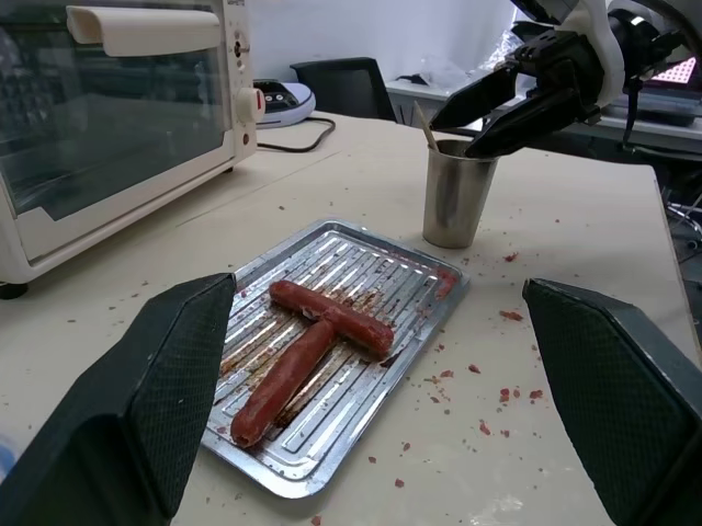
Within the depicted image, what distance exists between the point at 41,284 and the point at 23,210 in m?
0.07

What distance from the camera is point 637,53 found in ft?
0.93

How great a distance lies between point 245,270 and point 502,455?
0.21 m

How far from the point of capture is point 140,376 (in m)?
0.06

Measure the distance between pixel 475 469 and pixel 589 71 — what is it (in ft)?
0.84

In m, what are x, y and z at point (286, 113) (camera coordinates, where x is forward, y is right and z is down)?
(0.735, -0.110, -0.260)

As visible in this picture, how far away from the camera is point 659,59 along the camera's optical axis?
28.4 centimetres

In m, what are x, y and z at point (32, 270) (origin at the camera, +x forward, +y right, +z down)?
(0.271, -0.204, 0.003)

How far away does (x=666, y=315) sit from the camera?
0.31 metres

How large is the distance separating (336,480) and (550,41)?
0.31 m

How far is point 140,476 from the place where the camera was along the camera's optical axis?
0.06 meters

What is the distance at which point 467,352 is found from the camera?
266mm

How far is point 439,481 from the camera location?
19.0 cm

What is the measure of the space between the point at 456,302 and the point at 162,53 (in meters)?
0.28

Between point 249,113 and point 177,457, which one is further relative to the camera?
point 249,113

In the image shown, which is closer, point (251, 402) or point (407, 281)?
point (251, 402)

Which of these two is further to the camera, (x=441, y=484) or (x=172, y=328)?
(x=441, y=484)

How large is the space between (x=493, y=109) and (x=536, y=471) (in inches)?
11.78

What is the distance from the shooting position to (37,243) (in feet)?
0.89

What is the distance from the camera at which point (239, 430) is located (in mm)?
193

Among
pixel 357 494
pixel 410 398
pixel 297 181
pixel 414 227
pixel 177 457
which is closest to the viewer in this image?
pixel 177 457

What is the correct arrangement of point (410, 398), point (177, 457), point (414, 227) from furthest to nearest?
point (414, 227)
point (410, 398)
point (177, 457)

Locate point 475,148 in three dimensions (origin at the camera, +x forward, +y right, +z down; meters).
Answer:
(0.335, 0.097, -0.091)
